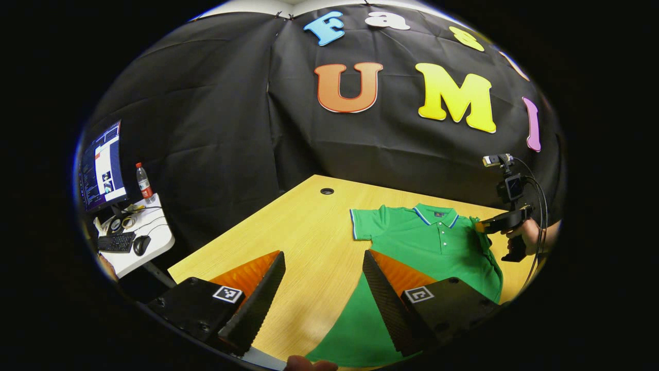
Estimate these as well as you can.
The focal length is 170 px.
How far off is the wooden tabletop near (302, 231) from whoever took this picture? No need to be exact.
16 inches
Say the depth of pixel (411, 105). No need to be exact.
19 inches
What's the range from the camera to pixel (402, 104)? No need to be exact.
20 inches
